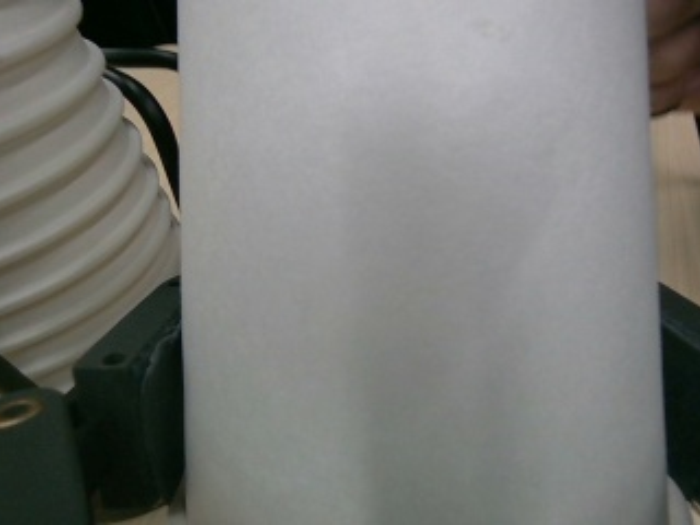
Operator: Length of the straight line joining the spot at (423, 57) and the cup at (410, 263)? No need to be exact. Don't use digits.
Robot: Two centimetres
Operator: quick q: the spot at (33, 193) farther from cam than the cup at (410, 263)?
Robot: Yes
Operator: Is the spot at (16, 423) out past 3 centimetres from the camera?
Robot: Yes
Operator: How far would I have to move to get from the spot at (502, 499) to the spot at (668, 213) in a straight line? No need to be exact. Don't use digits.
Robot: Thirty centimetres
